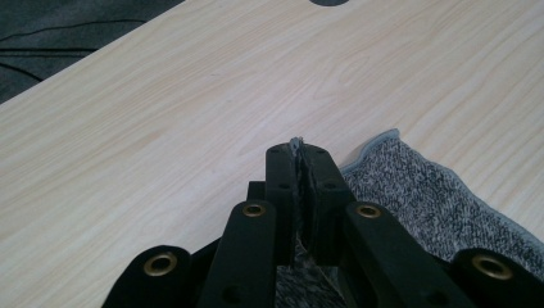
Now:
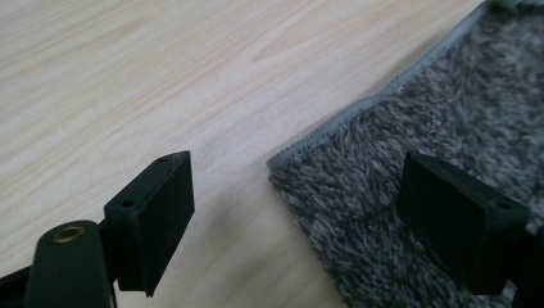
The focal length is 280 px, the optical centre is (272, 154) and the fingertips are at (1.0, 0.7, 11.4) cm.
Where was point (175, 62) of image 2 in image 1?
[184, 160]
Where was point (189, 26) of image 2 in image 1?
[192, 133]
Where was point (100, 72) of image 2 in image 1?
[134, 170]
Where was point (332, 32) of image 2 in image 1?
[290, 130]
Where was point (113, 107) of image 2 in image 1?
[144, 195]
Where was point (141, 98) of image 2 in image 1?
[163, 188]
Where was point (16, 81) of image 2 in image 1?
[76, 181]
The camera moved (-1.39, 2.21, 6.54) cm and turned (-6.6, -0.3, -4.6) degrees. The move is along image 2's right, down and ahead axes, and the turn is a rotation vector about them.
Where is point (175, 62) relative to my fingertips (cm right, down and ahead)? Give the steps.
Match in image 1: (184, 160)
Lens distortion: small
Corrected for the turn = (184, 160) rotated by (6.6, 0.3, 4.6) degrees = (186, 121)
Disparity in y = 121 - 62 = 59 px
Pixels from centre = 121 - 154 = -33 px
Depth = (focal length · move down - pixels from centre · move ahead) / disparity = (280 · 2.21 - (-33) · 6.54) / 59 = (618.8 - (-215.82)) / 59 = 834.62 / 59 = 14.1 cm
Right of the camera = (x - centre x) · depth / focal length = (175 - 272) · 14.1 / 280 = -4.9 cm
Down from the camera = (y - centre y) · depth / focal length = (62 - 154) · 14.1 / 280 = -4.6 cm
Offset = (right, down, depth) - fingertips = (-4.9, -4.6, 14.1) - (1.0, 0.7, 11.4) = (-5.9, -5.3, 2.7) cm
Would closing now pinch that exact spot? no
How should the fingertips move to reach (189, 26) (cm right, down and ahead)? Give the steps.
Match in image 1: (192, 133)
Lens distortion: small
Corrected for the turn = (192, 133) rotated by (6.6, 0.3, 4.6) degrees = (196, 94)
Disparity in y = 94 - 26 = 68 px
Pixels from centre = 94 - 154 = -60 px
Depth = (focal length · move down - pixels from centre · move ahead) / disparity = (280 · 2.21 - (-60) · 6.54) / 68 = (618.8 - (-392.4)) / 68 = 1011.2 / 68 = 14.9 cm
Right of the camera = (x - centre x) · depth / focal length = (189 - 272) · 14.9 / 280 = -4.4 cm
Down from the camera = (y - centre y) · depth / focal length = (26 - 154) · 14.9 / 280 = -6.8 cm
Offset = (right, down, depth) - fingertips = (-4.4, -6.8, 14.9) - (1.0, 0.7, 11.4) = (-5.4, -7.5, 3.5) cm
Would closing now pinch that exact spot? no
